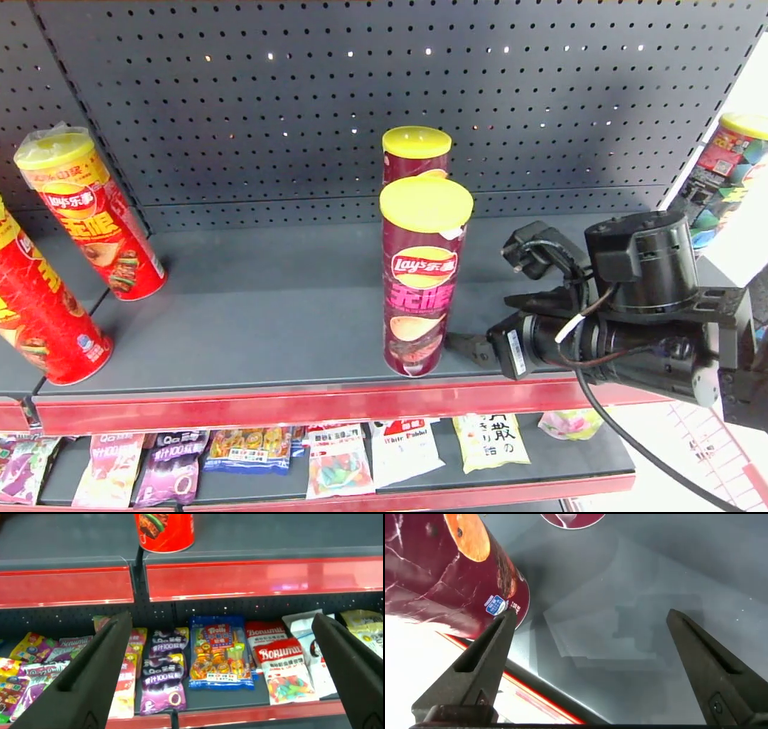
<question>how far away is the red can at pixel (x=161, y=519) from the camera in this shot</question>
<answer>23.6 cm.</answer>
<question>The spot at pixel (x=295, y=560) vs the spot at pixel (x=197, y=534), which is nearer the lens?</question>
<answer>The spot at pixel (x=295, y=560).</answer>
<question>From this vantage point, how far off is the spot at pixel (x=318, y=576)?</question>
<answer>25.1 cm.</answer>
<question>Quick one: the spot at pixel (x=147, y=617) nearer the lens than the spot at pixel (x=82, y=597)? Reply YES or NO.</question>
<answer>NO.</answer>
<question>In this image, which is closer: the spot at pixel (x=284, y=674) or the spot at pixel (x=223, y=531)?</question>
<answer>The spot at pixel (x=223, y=531).</answer>
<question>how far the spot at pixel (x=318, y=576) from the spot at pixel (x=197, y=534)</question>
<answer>15.0 cm.</answer>
